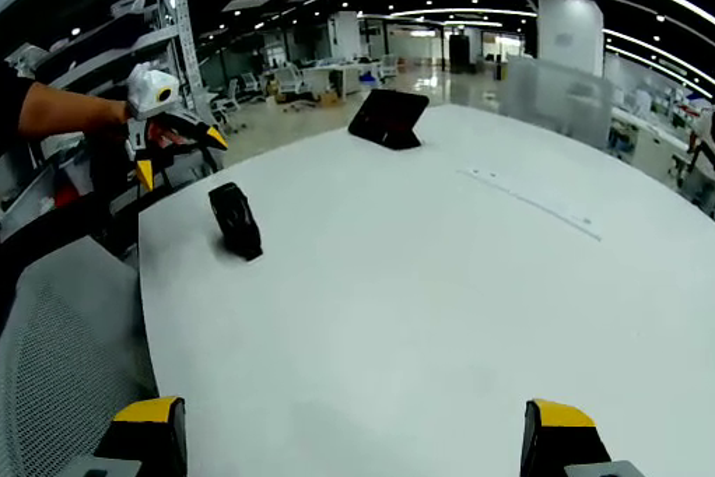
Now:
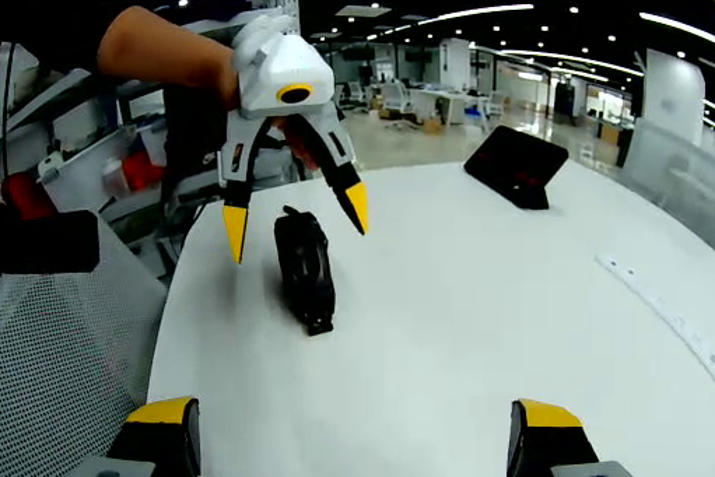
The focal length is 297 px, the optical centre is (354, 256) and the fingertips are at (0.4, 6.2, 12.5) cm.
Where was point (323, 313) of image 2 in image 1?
[253, 244]
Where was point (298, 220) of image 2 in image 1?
[223, 189]
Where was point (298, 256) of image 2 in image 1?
[229, 208]
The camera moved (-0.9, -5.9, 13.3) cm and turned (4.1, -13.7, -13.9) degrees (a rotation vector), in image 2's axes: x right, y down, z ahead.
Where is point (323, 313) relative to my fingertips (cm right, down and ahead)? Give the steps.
Same point in image 1: (253, 244)
Lens distortion: small
Without the rotation = (253, 244) rotated by (-4.1, 13.7, 13.9) degrees = (330, 251)
Parallax in y = 251 - 313 = -62 px
Pixels from centre = 251 - 256 = -5 px
Depth = (focal length * move down - pixels from centre * move ahead) / parallax = (297 * (-5.9) - (-5) * 13.3) / (-62) = (-1752.3 - (-66.5)) / (-62) = -1685.8 / (-62) = 27.2 cm
Right of the camera = (x - centre x) * depth / focal length = (323 - 354) * 27.2 / 297 = -2.8 cm
Down from the camera = (y - centre y) * depth / focal length = (313 - 256) * 27.2 / 297 = 5.2 cm
Offset = (right, down, depth) - fingertips = (-2.8, 5.2, 27.2) - (0.4, 6.2, 12.5) = (-3.2, -1.0, 14.7) cm
Between the fingers? no
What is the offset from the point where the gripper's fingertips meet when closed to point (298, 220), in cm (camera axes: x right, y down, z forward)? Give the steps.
Same point in image 1: (223, 189)
Lens distortion: too large to triangulate
Depth ~ 28.1 cm
Right of the camera = (x - centre x) * depth / focal length = (298 - 354) * 28.1 / 297 = -5.3 cm
Down from the camera = (y - centre y) * depth / focal length = (220 - 256) * 28.1 / 297 = -3.4 cm
Offset = (right, down, depth) - fingertips = (-5.3, -3.4, 28.1) - (0.4, 6.2, 12.5) = (-5.7, -9.6, 15.6) cm
Between the fingers? no
